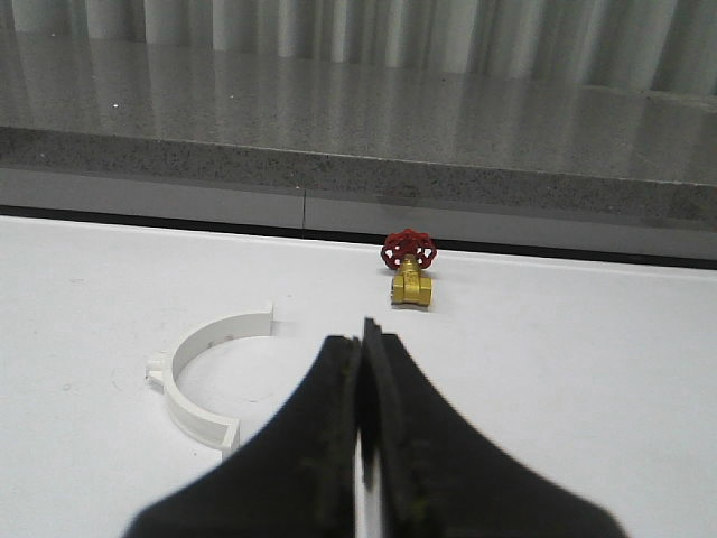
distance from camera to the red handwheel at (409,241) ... 512 millimetres
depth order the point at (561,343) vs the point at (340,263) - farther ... the point at (340,263)
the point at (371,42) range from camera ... 1051 millimetres
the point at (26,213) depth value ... 591 millimetres
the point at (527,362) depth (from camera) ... 424 millimetres
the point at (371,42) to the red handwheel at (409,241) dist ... 661 millimetres
